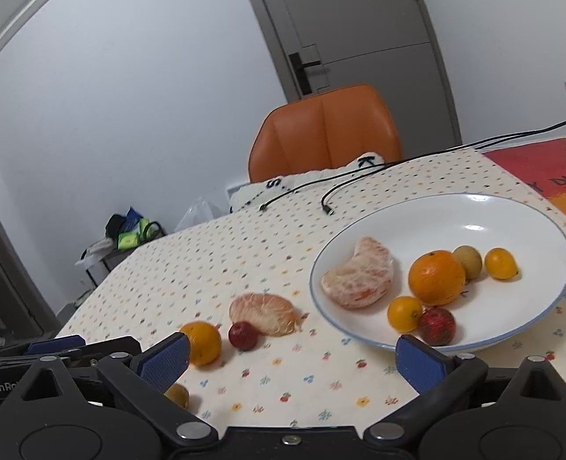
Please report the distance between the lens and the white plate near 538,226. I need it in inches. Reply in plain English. From the viewpoint of this photo, the white plate near 538,226 is 8.2 in away.
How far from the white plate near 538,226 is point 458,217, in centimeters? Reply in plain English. In the real scene, point 458,217 and the white plate near 538,226 are separated by 8.6 cm, point to point.
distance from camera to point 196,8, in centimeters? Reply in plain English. The distance from the camera to point 196,8 is 147.3 cm.
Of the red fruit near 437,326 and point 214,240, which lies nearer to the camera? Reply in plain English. When the red fruit near 437,326 and point 214,240 are compared by distance to the camera, the closer is the red fruit near 437,326.
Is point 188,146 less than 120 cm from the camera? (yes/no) no
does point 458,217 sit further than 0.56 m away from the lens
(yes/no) no
